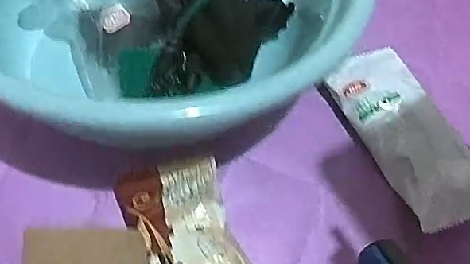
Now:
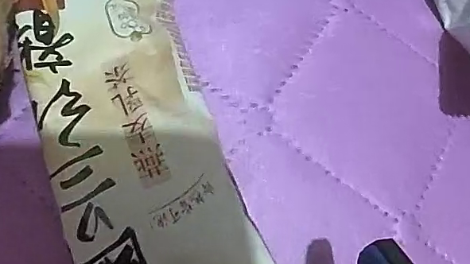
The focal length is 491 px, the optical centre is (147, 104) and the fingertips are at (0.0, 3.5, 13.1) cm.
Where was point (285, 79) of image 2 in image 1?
[301, 252]
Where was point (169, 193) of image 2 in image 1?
out of view
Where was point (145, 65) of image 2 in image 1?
out of view
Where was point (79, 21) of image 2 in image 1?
[183, 253]
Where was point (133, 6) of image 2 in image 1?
[211, 237]
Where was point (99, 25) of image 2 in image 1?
[196, 254]
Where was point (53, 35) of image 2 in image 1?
out of view
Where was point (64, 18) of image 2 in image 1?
[174, 254]
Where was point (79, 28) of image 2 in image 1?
[185, 258]
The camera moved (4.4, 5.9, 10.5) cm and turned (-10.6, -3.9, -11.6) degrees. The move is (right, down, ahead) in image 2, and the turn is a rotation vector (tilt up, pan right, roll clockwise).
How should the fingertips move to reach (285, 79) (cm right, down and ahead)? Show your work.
Same point in image 1: (301, 252)
Lens distortion: too large to triangulate
Estimated depth ≈ 15.1 cm
Right of the camera ≈ 4.4 cm
Down from the camera ≈ -0.8 cm
From the fingertips = (right, down, depth) - fingertips = (4.4, -0.8, 15.1) - (0.0, 3.5, 13.1) = (4.4, -4.3, 2.0) cm
Between the fingers? no
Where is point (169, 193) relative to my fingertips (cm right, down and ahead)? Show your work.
Same point in image 1: out of view, so can't triangulate
Estimated depth ≈ 11.6 cm
Right of the camera = (x - centre x) * depth / focal length = (169 - 147) * 11.6 / 491 = 0.5 cm
Down from the camera = (y - centre y) * depth / focal length = (193 - 104) * 11.6 / 491 = 2.1 cm
From the fingertips = (right, down, depth) - fingertips = (0.5, 2.1, 11.6) - (0.0, 3.5, 13.1) = (0.5, -1.4, -1.5) cm
Between the fingers? maybe
